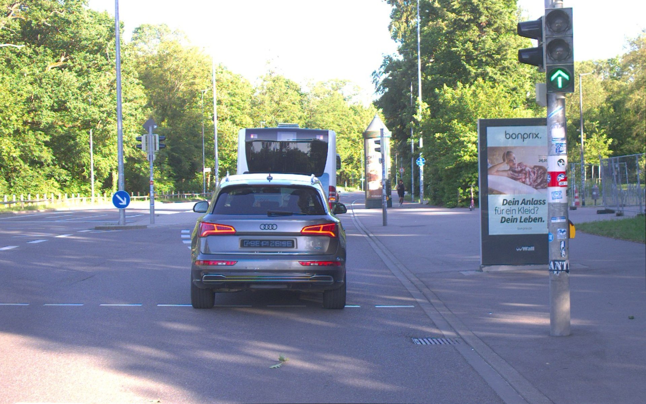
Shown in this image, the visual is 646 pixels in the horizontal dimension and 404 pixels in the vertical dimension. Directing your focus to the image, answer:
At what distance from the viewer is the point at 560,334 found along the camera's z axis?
1144 centimetres

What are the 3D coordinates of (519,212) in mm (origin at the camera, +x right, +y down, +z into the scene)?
(3173, 231, 18362)

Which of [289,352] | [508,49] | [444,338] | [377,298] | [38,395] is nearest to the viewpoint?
[38,395]

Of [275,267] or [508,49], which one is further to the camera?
[508,49]

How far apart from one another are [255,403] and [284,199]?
503 cm

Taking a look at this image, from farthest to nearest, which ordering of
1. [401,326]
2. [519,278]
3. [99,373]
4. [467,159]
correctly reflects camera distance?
[467,159] > [519,278] > [401,326] > [99,373]

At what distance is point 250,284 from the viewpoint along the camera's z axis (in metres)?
12.8

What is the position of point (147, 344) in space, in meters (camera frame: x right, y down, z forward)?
(-1.67, 1.40, 11.13)

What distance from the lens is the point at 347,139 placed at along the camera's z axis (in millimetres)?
28669

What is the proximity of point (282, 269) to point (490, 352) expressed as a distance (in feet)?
9.66

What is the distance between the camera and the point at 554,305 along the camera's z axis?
14.0 meters

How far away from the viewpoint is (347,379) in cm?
923

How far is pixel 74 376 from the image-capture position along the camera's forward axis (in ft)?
30.0

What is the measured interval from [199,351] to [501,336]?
3.21m

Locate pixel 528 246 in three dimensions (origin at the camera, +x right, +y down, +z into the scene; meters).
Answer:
(3.31, 0.78, 18.34)

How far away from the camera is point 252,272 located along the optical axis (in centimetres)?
1280

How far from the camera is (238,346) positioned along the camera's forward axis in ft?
35.9

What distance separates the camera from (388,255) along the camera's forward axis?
23.9 m

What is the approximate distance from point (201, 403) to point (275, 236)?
4.84 m

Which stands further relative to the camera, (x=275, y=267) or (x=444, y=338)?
(x=275, y=267)

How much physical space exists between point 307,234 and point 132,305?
2.83 meters

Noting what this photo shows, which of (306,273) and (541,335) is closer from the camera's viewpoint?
(541,335)

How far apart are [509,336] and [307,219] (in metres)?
2.64
